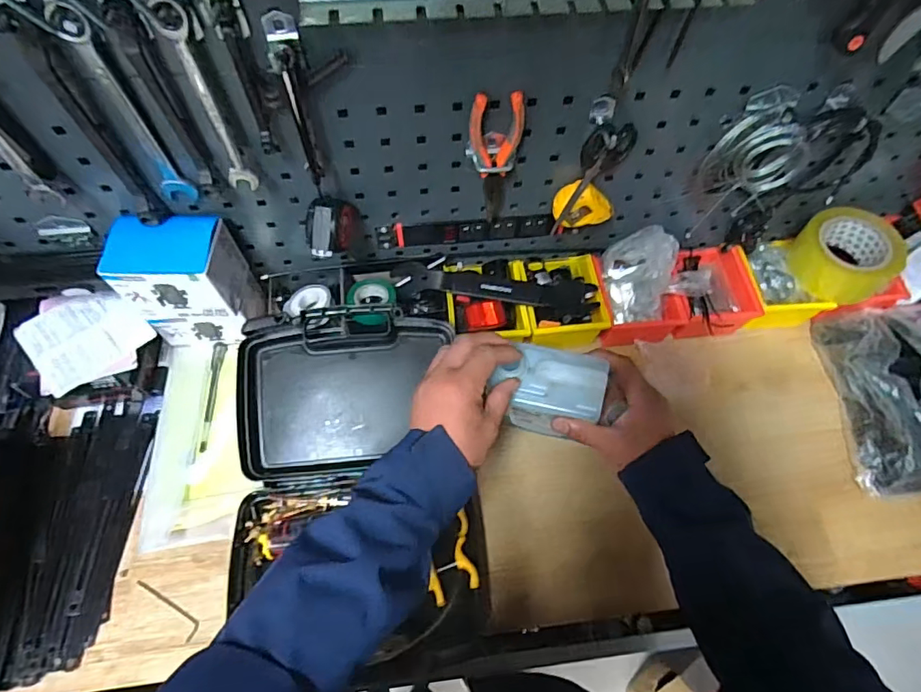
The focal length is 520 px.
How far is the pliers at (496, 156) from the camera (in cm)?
58.4
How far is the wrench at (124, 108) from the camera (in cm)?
47.9
